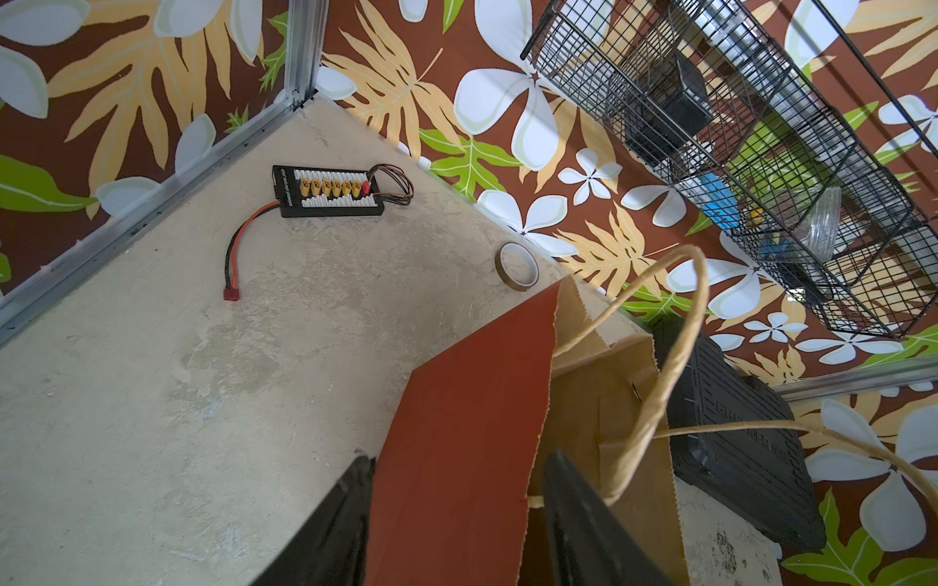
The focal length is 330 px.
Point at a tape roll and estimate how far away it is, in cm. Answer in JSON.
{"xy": [513, 255], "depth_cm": 60.7}
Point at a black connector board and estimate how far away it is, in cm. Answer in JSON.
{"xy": [301, 192], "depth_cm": 43.9}
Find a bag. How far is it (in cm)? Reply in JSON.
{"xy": [500, 404], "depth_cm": 21.0}
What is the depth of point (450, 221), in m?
0.572
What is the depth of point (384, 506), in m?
0.270
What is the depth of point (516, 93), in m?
0.495
